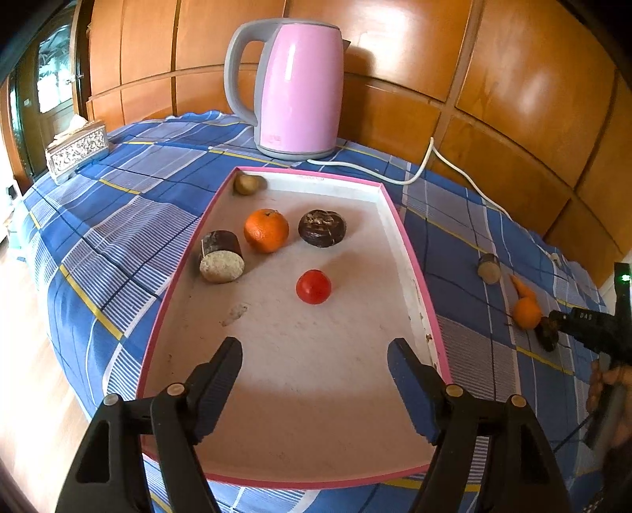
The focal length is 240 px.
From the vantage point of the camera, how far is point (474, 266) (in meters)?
0.27

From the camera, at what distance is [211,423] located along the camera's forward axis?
0.07 meters

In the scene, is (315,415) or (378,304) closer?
(315,415)

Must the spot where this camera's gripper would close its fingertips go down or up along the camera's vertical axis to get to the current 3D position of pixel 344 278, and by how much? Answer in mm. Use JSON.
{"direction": "up", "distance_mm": 32}

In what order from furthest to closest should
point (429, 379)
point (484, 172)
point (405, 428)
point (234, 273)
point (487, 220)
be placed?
point (484, 172) > point (487, 220) > point (234, 273) > point (405, 428) > point (429, 379)

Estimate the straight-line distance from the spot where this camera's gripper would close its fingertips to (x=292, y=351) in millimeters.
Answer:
36

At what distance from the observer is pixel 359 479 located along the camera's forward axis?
9.0 centimetres

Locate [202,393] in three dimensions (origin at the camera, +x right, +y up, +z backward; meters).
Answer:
(-0.036, -0.039, -0.067)

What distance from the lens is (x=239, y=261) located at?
0.18m

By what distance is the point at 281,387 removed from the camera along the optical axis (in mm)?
141

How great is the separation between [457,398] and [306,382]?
0.10 m

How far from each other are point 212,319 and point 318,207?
0.17m

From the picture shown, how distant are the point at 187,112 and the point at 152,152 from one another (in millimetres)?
329

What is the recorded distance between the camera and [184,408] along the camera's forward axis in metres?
0.06

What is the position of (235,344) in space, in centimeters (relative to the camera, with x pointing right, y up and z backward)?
(-3.5, -3.1, -10.0)

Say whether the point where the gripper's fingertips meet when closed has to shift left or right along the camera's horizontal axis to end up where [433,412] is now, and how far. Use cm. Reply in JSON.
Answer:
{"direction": "right", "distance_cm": 3.8}

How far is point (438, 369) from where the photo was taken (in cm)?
13.8

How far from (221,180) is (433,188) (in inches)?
14.22

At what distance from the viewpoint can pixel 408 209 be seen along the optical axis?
0.31 meters

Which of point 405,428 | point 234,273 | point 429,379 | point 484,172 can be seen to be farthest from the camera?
point 484,172

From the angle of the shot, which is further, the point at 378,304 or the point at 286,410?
the point at 378,304

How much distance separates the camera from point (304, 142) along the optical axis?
0.34m

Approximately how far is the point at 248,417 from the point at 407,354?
10.0cm

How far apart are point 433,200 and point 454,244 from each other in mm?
108

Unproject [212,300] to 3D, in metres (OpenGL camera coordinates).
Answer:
(-0.077, -0.019, -0.174)

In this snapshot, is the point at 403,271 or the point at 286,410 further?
the point at 403,271

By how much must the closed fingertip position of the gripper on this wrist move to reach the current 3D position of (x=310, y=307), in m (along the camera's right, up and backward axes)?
(-0.002, 0.010, -0.053)
